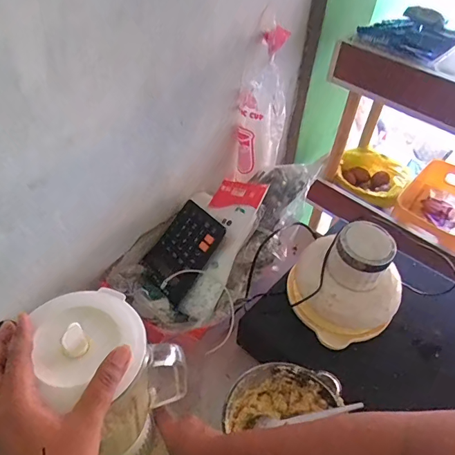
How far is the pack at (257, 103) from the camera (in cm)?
77.7
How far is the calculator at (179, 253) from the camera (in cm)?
73.8
